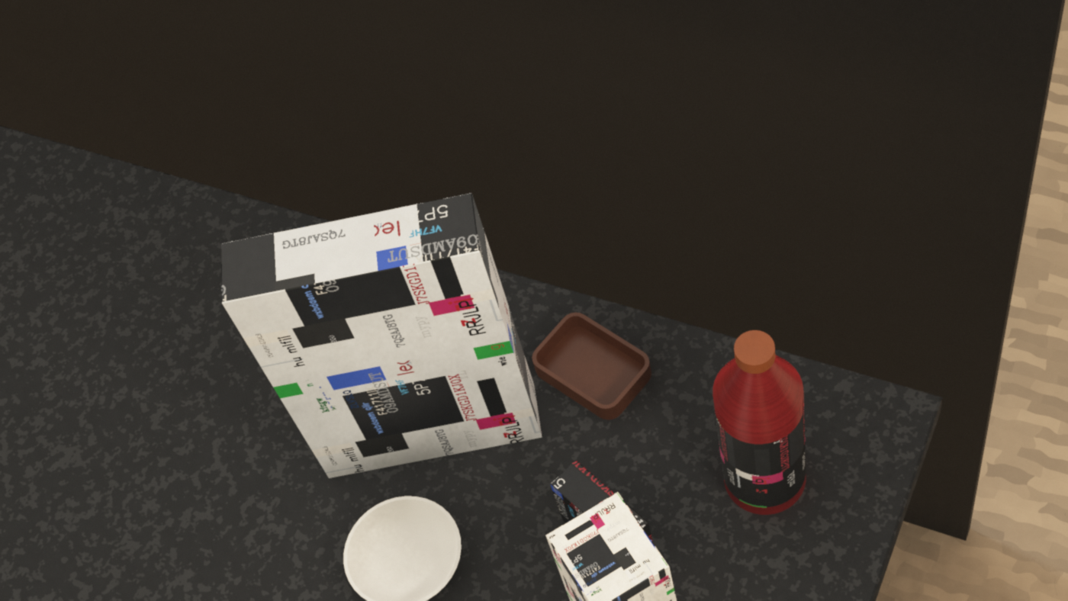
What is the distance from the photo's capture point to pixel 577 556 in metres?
1.118

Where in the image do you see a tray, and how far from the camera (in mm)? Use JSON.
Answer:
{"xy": [592, 365], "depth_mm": 1437}

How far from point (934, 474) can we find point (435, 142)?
2.578 feet

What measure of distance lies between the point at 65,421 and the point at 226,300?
410 millimetres

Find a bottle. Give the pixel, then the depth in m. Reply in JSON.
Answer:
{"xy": [760, 426], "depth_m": 1.206}

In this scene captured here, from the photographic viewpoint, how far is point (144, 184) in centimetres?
164.1

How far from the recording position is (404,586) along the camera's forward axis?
1.350 m

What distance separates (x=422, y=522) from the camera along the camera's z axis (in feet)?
4.513

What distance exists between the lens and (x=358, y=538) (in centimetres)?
136.7

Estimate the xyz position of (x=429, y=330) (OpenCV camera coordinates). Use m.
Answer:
(-0.082, 0.024, 1.239)

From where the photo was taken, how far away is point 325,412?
4.341 ft

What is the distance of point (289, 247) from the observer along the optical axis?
3.899ft

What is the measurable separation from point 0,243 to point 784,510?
0.849 m

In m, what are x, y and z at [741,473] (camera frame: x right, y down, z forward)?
(0.168, 0.140, 1.282)

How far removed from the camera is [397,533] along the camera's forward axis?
54.23 inches

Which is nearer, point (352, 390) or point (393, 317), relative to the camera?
point (393, 317)

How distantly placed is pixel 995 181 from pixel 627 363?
0.404 m

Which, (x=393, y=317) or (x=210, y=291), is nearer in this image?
(x=393, y=317)
